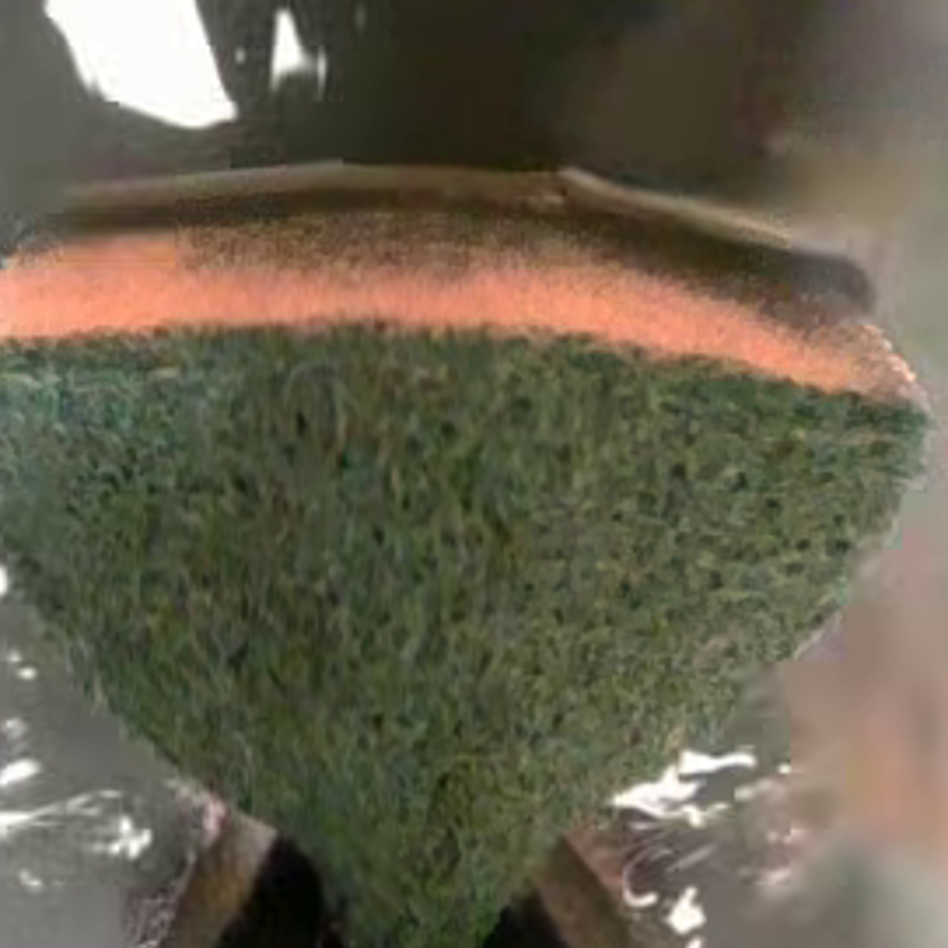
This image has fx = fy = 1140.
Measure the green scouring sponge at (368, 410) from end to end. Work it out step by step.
Actual size ≈ 5.1 cm
Opposite edges: (133, 183), (697, 728)
Apparent size = √((697 - 133)² + (728 - 183)²) = 784 px
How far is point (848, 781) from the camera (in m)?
0.101
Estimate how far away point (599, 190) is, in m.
0.076
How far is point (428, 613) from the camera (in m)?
0.066
